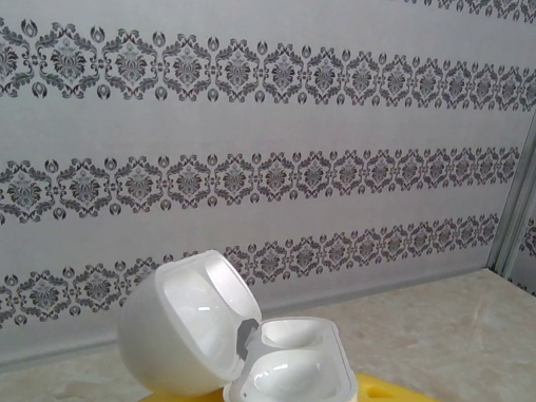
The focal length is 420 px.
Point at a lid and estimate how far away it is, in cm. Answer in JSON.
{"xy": [188, 321], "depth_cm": 7.1}
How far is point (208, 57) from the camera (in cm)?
47.2
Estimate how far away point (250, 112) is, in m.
0.52
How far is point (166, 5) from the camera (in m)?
0.43
